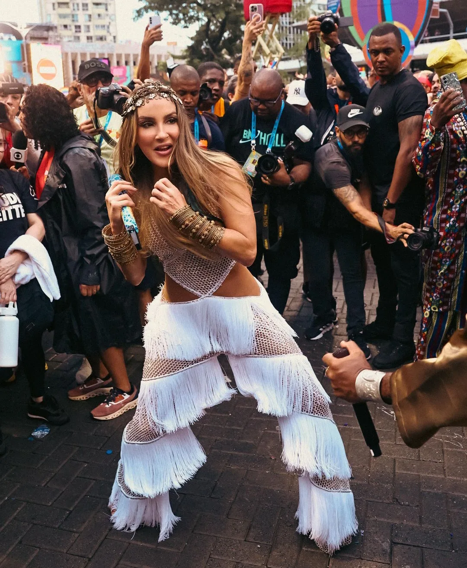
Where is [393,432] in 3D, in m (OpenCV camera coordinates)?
(1.00, 0.93, 3.48)

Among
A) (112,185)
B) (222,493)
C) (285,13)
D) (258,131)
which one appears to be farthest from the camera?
(285,13)

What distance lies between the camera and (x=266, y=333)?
8.14 ft

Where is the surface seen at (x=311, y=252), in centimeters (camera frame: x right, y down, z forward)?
(68, -27, 479)

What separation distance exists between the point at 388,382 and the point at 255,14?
189 inches

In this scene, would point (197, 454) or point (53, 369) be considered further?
point (53, 369)

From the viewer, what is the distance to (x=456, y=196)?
3711 mm

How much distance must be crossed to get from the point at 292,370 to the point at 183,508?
1.03 metres

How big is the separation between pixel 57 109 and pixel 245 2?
5134 mm

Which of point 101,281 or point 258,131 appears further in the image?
point 258,131

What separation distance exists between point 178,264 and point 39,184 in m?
1.99

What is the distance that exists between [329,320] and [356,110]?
185 cm

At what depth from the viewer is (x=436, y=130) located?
359 centimetres

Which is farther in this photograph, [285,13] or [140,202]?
[285,13]

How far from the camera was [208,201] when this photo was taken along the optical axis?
2.34 metres

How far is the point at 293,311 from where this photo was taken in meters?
5.66

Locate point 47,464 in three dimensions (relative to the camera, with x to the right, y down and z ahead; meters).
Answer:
(-1.11, 1.07, 3.31)

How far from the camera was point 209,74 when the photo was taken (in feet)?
18.8

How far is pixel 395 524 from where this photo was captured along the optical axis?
105 inches

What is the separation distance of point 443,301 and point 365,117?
150 centimetres

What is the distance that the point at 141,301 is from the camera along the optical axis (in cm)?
429

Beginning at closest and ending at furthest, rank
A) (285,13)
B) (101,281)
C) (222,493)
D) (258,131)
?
(222,493) → (101,281) → (258,131) → (285,13)

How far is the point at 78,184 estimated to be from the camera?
11.5 feet
